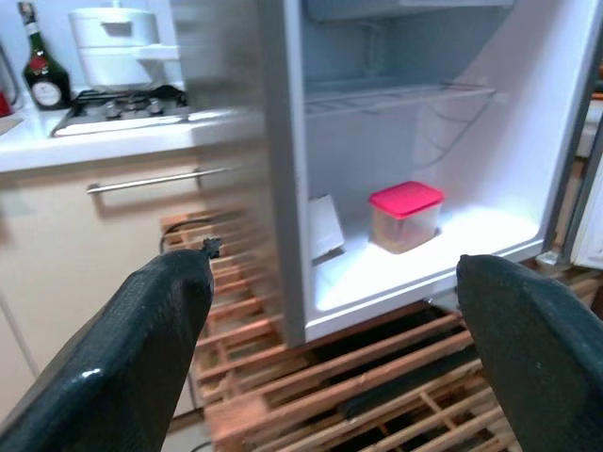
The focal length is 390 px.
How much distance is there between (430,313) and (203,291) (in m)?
0.438

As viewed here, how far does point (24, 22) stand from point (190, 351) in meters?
1.166

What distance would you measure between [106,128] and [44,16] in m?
0.508

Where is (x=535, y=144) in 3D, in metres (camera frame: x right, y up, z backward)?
(0.312, 0.111, -0.513)

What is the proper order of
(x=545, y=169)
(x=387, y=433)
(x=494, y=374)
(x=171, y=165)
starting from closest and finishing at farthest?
(x=494, y=374) < (x=387, y=433) < (x=545, y=169) < (x=171, y=165)

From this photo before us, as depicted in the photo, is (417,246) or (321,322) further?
(417,246)

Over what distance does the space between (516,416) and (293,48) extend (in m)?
0.278

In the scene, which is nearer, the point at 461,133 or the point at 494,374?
the point at 494,374

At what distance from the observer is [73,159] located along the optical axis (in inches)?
24.95

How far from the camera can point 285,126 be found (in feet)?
1.019

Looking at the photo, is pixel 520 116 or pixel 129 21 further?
pixel 129 21

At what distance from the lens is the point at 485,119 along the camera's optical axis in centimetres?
56.7

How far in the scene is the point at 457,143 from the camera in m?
0.625

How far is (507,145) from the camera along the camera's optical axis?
54.8cm

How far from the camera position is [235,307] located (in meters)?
0.483

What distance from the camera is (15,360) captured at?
2.416ft

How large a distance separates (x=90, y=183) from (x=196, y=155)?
0.187m

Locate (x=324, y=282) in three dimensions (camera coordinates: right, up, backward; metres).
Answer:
(0.023, -0.067, -0.448)

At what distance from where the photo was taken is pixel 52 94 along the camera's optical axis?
3.064ft

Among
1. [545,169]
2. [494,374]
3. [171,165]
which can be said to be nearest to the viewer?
[494,374]

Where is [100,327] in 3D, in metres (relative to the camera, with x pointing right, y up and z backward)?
(-0.034, -0.017, -0.063)

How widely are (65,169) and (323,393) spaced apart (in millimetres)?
566

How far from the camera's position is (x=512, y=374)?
0.252 feet
